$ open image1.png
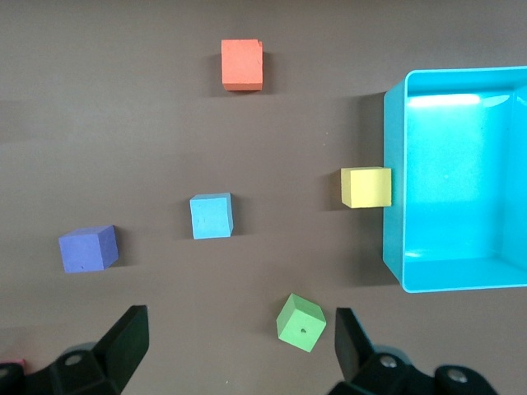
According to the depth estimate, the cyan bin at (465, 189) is 55.6 centimetres from the camera.
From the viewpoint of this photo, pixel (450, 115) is 53.8 centimetres away.
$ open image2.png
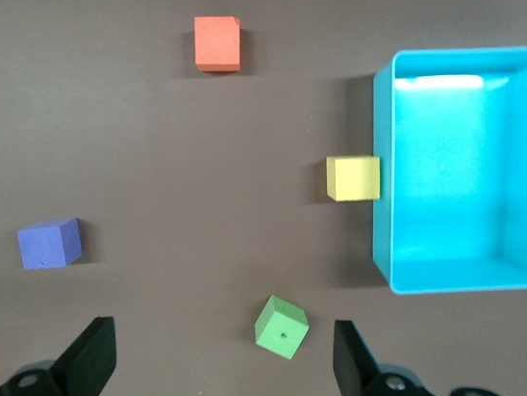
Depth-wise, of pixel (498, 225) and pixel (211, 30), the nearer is pixel (211, 30).
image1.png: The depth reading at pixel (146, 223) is 55.3 centimetres.
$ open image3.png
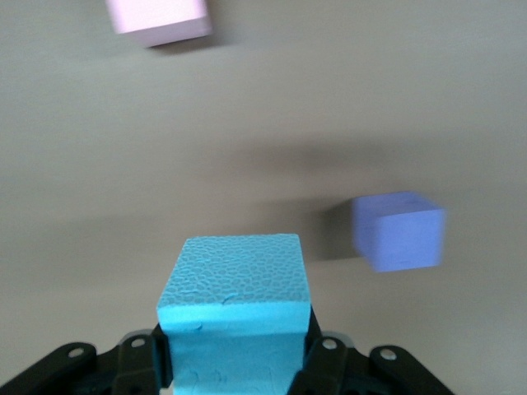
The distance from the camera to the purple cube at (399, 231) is 30.1 centimetres.
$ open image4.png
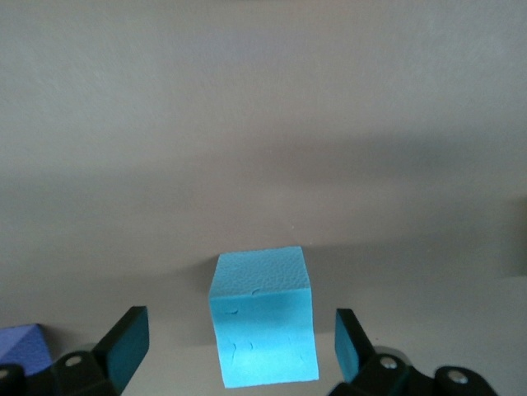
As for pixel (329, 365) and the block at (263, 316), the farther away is pixel (329, 365).
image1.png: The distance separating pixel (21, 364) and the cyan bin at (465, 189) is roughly 85.0 centimetres.
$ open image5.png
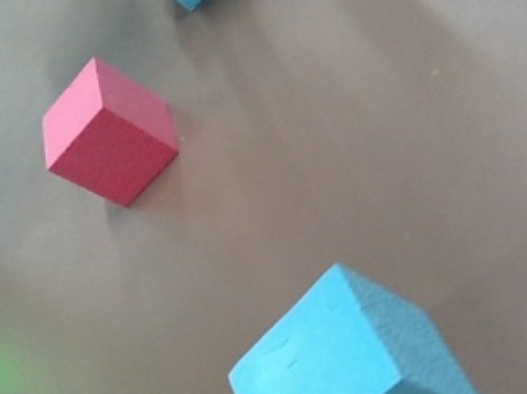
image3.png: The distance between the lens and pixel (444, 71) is 31.6 centimetres.
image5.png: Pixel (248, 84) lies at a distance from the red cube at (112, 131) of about 9.1 centimetres.
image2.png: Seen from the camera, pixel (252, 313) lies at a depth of 62.1 centimetres.
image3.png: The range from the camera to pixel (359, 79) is 31.3 centimetres.
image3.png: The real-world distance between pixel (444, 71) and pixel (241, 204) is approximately 24.6 centimetres.
